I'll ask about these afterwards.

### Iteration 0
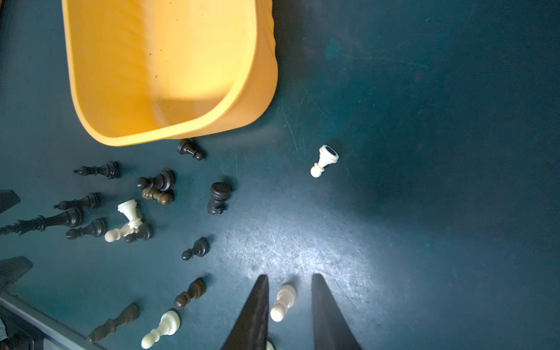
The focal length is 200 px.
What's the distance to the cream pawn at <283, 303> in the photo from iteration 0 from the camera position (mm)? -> approximately 167 millimetres
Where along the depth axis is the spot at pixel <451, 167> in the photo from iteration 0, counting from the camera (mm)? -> approximately 141 millimetres

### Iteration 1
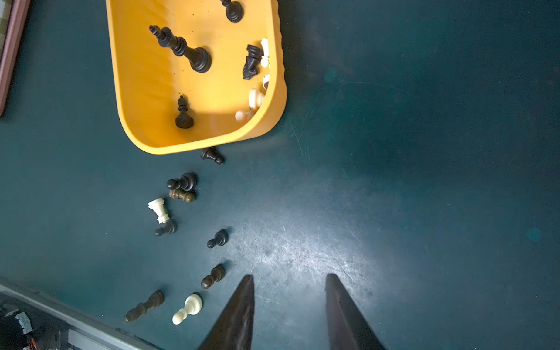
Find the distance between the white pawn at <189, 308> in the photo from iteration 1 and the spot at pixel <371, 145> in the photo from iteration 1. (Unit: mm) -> approximately 273 millimetres
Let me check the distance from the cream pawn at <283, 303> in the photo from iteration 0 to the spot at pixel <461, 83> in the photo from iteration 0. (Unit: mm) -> approximately 200 millimetres
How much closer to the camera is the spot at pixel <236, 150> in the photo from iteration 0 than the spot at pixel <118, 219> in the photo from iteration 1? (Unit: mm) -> 107 millimetres
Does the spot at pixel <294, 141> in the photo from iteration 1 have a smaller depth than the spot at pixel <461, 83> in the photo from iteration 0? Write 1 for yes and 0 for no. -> 0
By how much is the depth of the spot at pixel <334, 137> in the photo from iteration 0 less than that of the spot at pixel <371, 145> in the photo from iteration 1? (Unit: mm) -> 32 millimetres
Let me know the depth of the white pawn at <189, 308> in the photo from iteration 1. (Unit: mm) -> approximately 252 millimetres
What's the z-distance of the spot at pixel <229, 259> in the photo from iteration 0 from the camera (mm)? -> approximately 202 millimetres
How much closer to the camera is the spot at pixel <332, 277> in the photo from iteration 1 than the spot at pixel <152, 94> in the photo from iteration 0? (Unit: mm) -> 122 millimetres
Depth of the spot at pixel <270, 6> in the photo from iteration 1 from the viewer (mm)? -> approximately 150 millimetres
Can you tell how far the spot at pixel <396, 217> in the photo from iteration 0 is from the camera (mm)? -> approximately 153 millimetres
